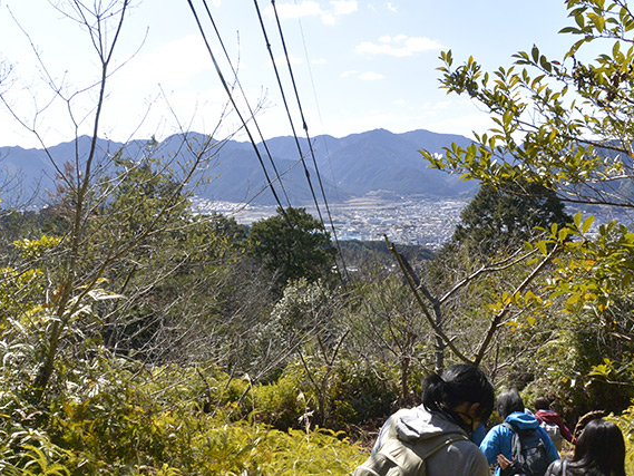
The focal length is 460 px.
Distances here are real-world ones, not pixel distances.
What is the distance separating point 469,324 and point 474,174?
262 inches

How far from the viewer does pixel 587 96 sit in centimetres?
213

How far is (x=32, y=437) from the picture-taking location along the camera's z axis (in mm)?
2430

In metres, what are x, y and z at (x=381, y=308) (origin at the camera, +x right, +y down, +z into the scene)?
(1.13, 1.22, 7.95)

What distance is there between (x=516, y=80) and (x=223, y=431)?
273 centimetres

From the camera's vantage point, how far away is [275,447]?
3.45 metres

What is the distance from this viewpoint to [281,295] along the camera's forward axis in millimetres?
21378

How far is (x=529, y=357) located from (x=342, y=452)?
5.33m

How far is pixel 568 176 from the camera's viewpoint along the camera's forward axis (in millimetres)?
2092

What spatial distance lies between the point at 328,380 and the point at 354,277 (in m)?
4.65

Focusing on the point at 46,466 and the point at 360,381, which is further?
the point at 360,381

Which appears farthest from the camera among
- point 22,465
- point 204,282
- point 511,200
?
point 511,200

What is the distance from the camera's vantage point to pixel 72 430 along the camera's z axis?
258cm

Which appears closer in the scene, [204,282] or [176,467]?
[176,467]

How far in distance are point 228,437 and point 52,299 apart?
1582mm

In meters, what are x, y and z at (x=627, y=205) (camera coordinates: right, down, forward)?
(1.12, -0.12, 1.62)

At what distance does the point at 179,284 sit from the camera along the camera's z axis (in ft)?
33.3

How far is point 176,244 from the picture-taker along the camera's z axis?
6.90 meters

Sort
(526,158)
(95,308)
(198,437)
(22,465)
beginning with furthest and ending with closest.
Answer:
(95,308)
(198,437)
(22,465)
(526,158)

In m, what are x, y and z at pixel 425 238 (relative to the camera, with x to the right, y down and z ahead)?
(5.49, 0.00, 23.07)

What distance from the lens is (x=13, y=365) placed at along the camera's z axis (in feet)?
9.48

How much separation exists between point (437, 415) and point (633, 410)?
5.08 metres

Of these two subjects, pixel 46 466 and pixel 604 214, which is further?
pixel 604 214
